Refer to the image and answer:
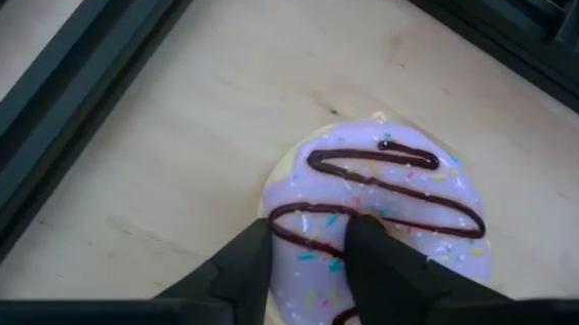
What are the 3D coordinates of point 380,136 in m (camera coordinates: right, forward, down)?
(0.029, 0.108, -0.008)

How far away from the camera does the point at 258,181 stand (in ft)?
0.424

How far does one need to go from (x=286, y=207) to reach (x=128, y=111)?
7.2 centimetres

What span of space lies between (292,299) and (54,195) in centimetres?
9.0

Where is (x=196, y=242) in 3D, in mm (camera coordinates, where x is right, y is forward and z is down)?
(-34, 120, 29)

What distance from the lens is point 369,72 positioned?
0.486 ft

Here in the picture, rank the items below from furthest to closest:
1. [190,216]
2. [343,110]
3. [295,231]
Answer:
[343,110]
[190,216]
[295,231]

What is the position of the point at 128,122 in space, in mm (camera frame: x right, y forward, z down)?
(-60, 123, -15)

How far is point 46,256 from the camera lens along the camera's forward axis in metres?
0.109

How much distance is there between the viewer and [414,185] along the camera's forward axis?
0.104m

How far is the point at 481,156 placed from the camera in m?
0.152

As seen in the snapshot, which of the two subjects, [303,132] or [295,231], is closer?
[295,231]

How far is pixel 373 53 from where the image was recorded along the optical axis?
5.92 inches

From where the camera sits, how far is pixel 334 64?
145 millimetres

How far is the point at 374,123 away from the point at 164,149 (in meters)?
0.077

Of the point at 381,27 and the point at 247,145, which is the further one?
the point at 381,27

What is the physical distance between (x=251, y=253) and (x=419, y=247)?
0.180 feet

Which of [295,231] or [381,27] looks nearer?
[295,231]

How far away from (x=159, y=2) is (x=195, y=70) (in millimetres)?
26

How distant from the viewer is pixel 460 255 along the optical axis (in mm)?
103

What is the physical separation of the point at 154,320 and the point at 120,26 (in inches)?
4.33

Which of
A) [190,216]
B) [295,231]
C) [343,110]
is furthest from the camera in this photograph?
[343,110]

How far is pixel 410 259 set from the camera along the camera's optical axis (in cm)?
7.4
